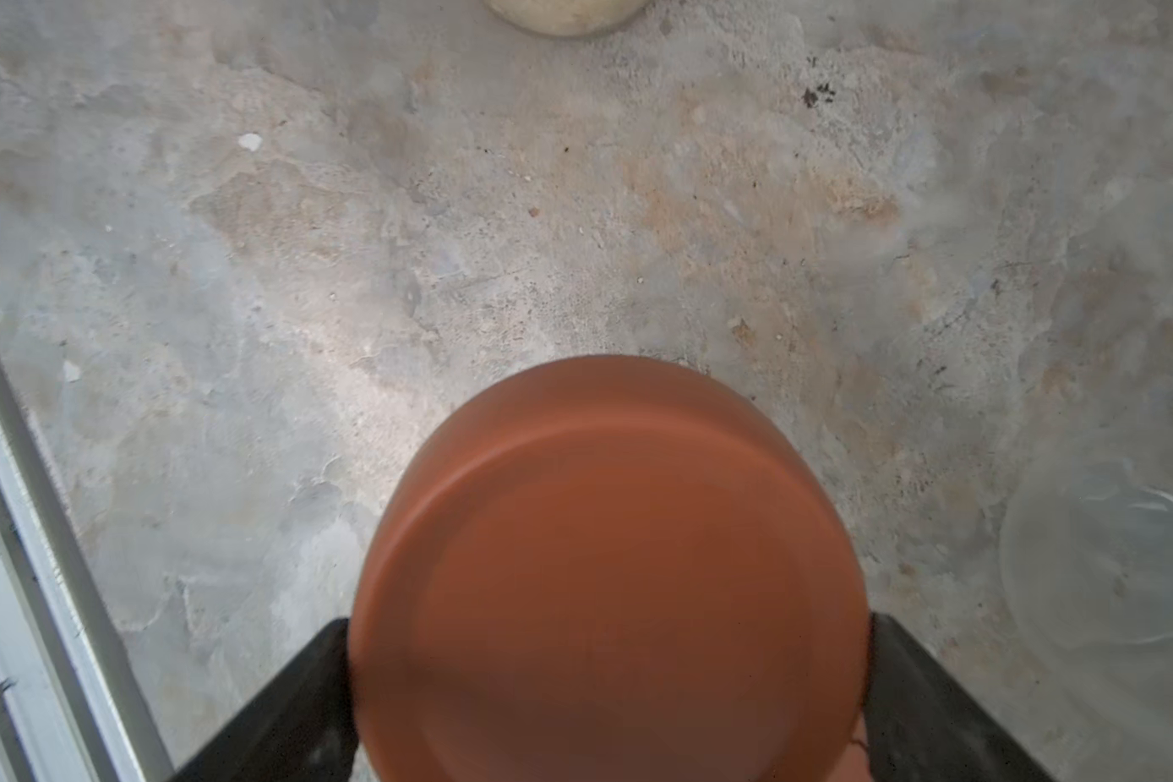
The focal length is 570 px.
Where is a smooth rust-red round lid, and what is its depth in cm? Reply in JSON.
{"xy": [608, 551], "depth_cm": 7.8}
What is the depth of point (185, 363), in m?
0.223
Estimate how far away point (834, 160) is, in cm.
20.9
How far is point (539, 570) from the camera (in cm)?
7.9
